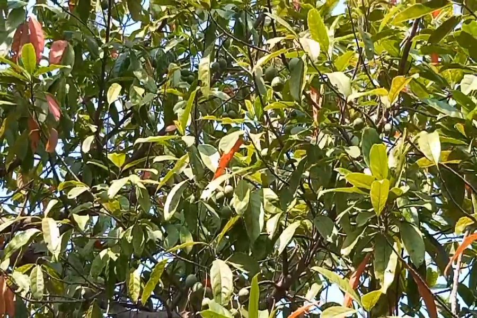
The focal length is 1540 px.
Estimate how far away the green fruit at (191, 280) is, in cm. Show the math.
Edges: (191, 274), (191, 287)
Physical size ≈ 3.4 cm
Apparent size = 287 - 274 = 13 px
Depth = focal length * physical size / apparent size = 1540 * 3.4 / 13 = 402.8 cm
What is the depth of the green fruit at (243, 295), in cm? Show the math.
Edges: (243, 288), (243, 303)
Physical size ≈ 3.9 cm
Apparent size = 303 - 288 = 15 px
Depth = focal length * physical size / apparent size = 1540 * 3.9 / 15 = 400.4 cm
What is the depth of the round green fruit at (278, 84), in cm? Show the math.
Edges: (277, 76), (277, 91)
Physical size ≈ 3.9 cm
Apparent size = 91 - 76 = 15 px
Depth = focal length * physical size / apparent size = 1540 * 3.9 / 15 = 400.4 cm
